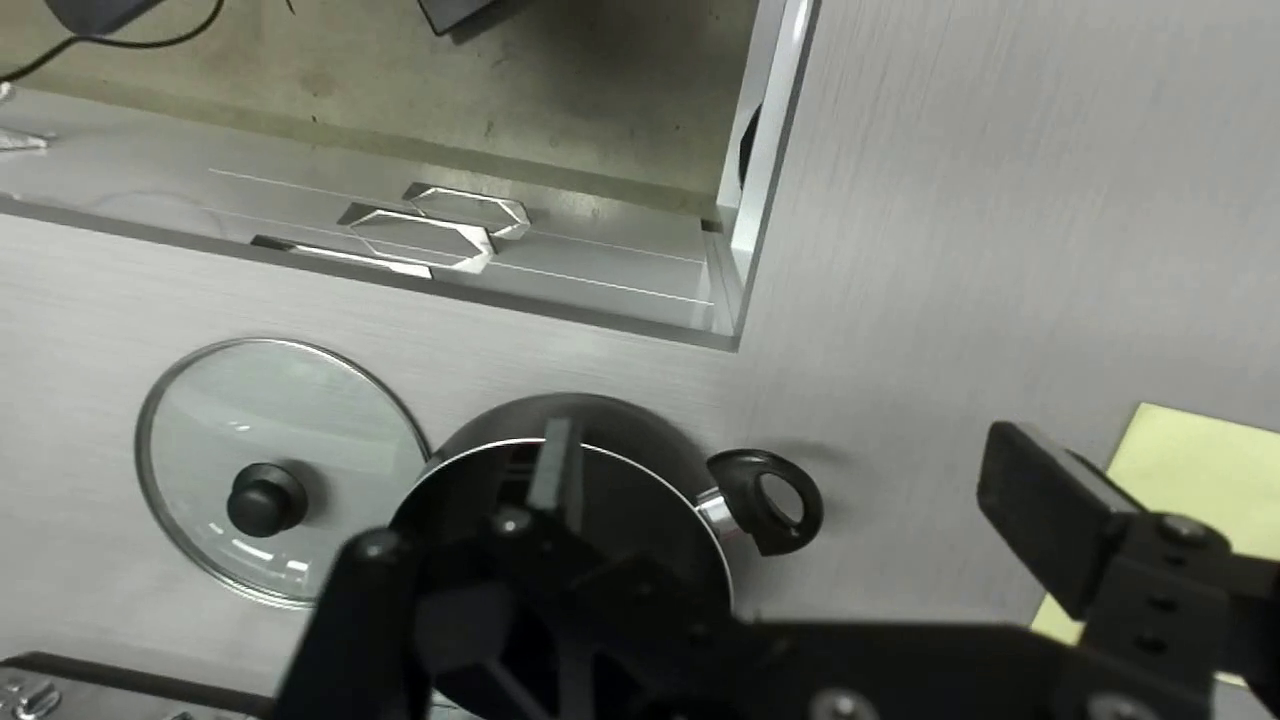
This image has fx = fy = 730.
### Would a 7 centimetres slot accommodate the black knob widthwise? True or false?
true

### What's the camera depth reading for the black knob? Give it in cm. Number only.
55.5

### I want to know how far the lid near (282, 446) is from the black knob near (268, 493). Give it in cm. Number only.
4.8

